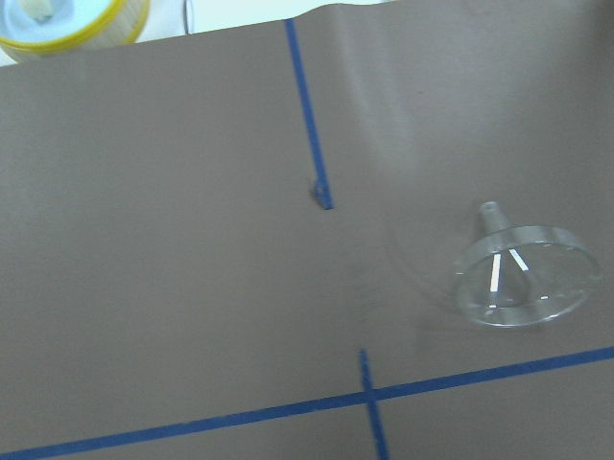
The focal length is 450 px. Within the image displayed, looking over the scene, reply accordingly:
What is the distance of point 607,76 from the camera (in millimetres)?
460

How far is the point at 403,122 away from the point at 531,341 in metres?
0.241

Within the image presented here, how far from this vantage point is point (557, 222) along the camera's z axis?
42.5cm

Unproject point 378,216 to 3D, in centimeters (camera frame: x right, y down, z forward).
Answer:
(6.9, -1.6, 43.3)

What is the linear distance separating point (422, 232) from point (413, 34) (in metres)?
0.220

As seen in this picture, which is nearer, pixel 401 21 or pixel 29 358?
pixel 29 358

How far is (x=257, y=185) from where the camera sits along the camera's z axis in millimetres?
446

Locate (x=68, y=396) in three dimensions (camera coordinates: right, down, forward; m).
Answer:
(-0.216, 0.148, 0.402)

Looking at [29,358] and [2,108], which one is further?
[2,108]

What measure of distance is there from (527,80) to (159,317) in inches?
17.30

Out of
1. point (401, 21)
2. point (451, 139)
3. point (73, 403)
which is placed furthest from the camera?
point (401, 21)

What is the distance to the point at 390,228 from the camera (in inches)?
16.92

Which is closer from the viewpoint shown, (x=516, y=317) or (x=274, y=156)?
(x=516, y=317)

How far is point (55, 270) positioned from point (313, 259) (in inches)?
9.85

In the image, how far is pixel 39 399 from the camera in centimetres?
40.3

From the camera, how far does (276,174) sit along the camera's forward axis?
0.448 m

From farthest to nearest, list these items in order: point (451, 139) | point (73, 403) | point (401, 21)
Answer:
point (401, 21), point (451, 139), point (73, 403)

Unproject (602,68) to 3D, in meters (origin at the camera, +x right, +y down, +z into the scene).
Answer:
(0.308, -0.171, 0.462)

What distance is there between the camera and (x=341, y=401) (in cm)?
39.2

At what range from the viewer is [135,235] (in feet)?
1.436

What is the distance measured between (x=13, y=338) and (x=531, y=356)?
1.555 feet

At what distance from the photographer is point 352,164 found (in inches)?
17.63

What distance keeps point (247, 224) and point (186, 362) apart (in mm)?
139
